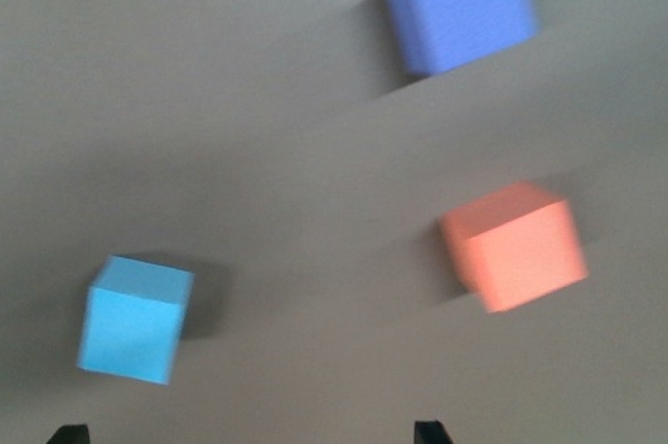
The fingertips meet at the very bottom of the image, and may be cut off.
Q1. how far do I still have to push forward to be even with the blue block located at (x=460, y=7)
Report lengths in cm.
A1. 16.4 cm

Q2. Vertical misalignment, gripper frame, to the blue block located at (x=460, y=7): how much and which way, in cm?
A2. Up: 16.9 cm

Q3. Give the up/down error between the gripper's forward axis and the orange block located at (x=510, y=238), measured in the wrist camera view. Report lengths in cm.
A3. Up: 3.3 cm

